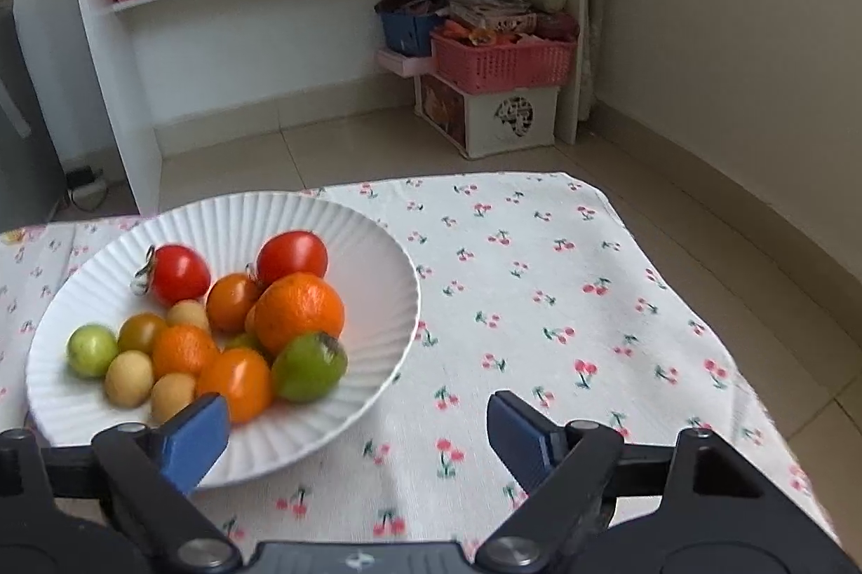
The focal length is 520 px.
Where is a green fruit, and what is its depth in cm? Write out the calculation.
Pixel: (309, 367)
Edge pixels: (284, 398), (333, 337)
Size in the image = √((333 - 284)² + (398 - 337)²) = 78 px
Real size ≈ 3.4 cm
Distance from the camera = focal length · real size / size in the image = 520 · 3.4 / 78 = 22.7 cm
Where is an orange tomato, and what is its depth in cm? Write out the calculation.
Pixel: (239, 373)
Edge pixels: (209, 362), (269, 404)
Size in the image = √((269 - 209)² + (404 - 362)²) = 73 px
Real size ≈ 3.2 cm
Distance from the camera = focal length · real size / size in the image = 520 · 3.2 / 73 = 22.8 cm
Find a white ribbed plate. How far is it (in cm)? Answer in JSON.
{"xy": [371, 272], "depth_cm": 28.0}
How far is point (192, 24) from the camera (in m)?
1.13
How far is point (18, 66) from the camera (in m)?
0.91
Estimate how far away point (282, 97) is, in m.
1.30
